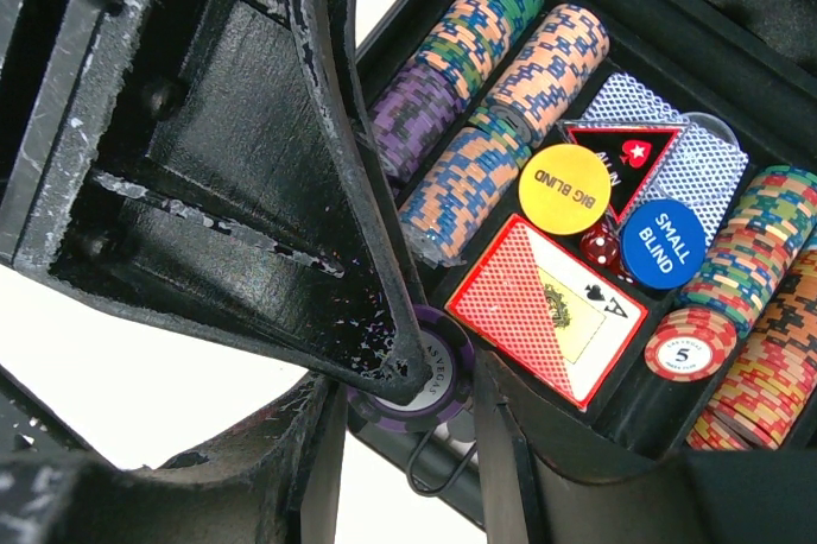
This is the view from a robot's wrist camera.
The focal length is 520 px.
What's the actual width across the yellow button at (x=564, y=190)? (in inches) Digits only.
1.8
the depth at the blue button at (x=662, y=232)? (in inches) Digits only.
10.9
